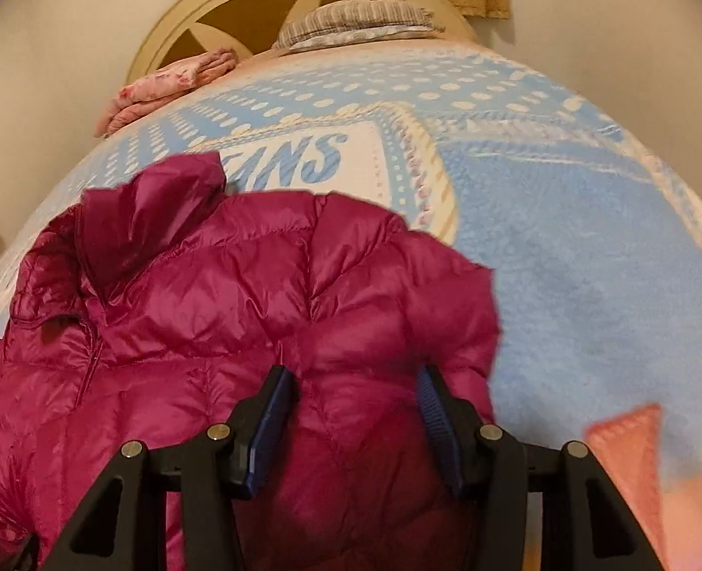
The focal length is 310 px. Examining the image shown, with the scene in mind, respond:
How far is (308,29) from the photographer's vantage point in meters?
0.822

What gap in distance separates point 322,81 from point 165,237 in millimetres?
437

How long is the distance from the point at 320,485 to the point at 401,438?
0.031 meters

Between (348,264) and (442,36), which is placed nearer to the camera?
(348,264)

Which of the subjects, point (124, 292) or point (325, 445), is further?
point (124, 292)

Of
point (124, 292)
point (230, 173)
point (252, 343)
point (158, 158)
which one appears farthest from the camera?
point (158, 158)

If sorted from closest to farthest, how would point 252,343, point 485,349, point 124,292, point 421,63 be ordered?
point 485,349
point 252,343
point 124,292
point 421,63

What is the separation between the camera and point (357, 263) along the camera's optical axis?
0.143m

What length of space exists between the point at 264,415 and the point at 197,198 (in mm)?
156

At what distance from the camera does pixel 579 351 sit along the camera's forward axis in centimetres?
11.1

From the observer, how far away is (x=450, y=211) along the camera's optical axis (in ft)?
0.587

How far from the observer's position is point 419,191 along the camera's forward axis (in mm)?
195

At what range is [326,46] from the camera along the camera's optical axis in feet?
2.691

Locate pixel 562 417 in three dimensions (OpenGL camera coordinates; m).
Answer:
(0.087, -0.054, -0.096)

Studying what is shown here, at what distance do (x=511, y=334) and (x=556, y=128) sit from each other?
282 mm

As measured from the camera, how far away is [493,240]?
16.0 cm

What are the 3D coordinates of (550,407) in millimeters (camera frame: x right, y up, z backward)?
(82, -50, -100)

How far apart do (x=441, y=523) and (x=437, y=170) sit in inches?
8.24

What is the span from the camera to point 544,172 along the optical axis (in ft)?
0.654

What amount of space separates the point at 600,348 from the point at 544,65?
67.48 inches

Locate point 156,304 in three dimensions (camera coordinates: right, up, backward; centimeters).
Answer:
(-10.4, -0.9, -14.1)

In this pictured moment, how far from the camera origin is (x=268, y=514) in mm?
75
